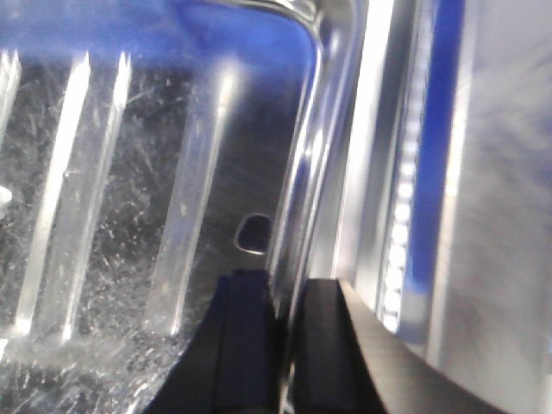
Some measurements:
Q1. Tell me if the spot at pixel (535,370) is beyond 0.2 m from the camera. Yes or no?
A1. No.

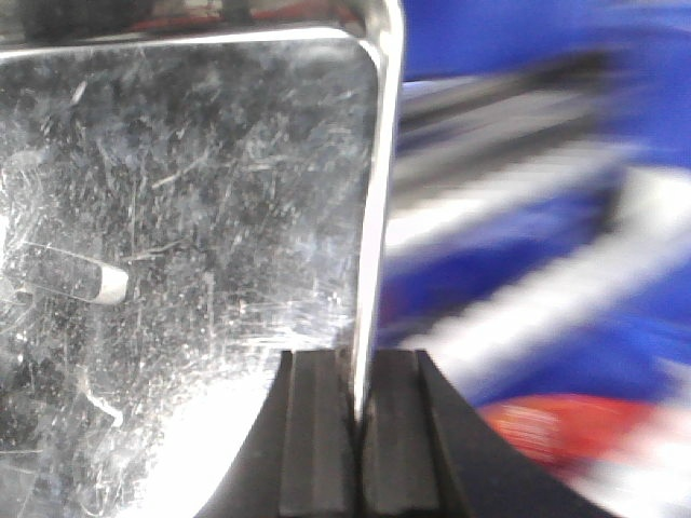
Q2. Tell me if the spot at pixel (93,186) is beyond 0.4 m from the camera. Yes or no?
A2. No.

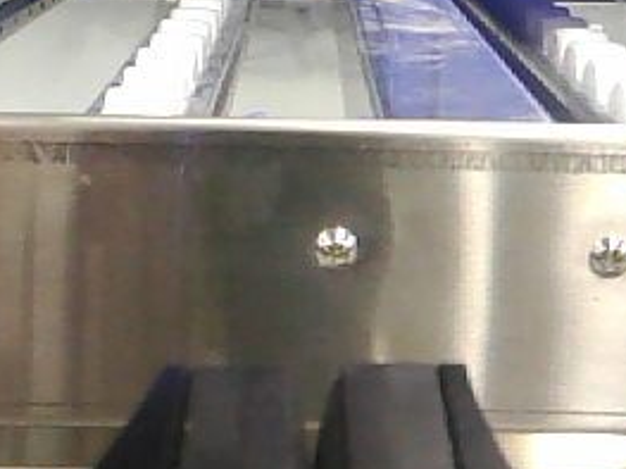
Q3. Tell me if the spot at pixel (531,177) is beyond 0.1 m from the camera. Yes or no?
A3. Yes.

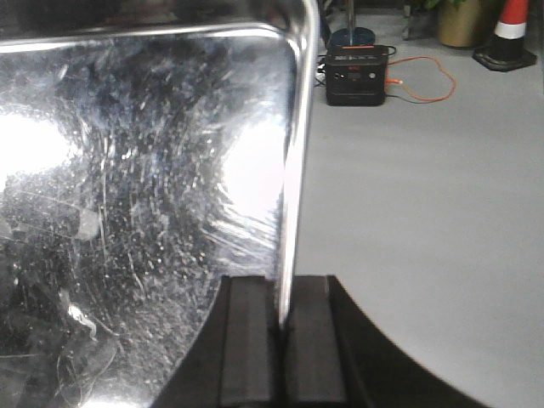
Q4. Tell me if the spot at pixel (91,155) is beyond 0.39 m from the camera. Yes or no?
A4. No.

